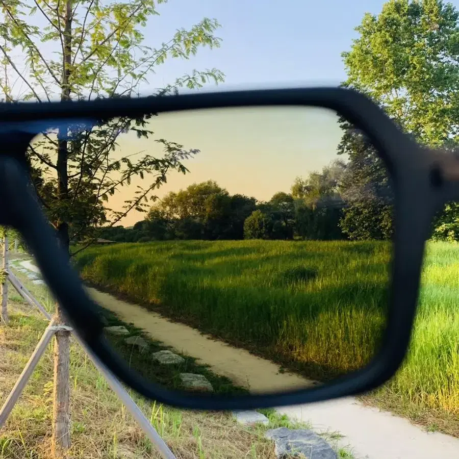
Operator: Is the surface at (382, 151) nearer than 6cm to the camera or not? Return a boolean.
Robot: false
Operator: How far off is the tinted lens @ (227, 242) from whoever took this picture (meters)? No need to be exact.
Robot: roughly 0.11m
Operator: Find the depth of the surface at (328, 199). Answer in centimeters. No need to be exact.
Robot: roughly 10cm
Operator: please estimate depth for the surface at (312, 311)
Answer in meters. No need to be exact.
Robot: roughly 0.11m
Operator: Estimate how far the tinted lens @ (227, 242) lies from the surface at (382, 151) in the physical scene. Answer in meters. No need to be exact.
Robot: roughly 0.03m
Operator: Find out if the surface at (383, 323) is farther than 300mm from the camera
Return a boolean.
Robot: false
